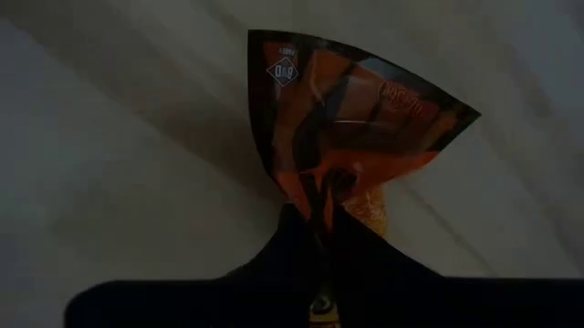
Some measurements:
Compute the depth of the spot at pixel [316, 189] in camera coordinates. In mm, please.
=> 96 millimetres
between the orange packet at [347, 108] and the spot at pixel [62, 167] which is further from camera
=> the spot at pixel [62, 167]
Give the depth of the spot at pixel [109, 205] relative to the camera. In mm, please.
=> 119 millimetres
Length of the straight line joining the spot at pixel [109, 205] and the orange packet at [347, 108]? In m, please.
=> 0.100 metres
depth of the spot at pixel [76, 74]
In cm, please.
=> 10.4 centimetres
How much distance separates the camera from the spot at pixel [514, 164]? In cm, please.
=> 12.5 centimetres
